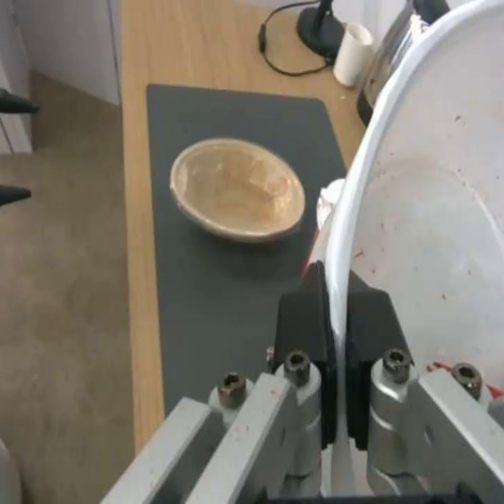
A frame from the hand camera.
Operator: need width of the bowl
[A] 28.8 cm [B] 15.6 cm [C] 53.1 cm
Robot: [B]
Operator: How far from the camera would you say the bowl is?
[A] 29.9 cm [B] 60.7 cm
Robot: [B]
Operator: How long is the bowl please?
[A] 44.4 cm [B] 90.3 cm [C] 10.7 cm [D] 21.8 cm
Robot: [D]
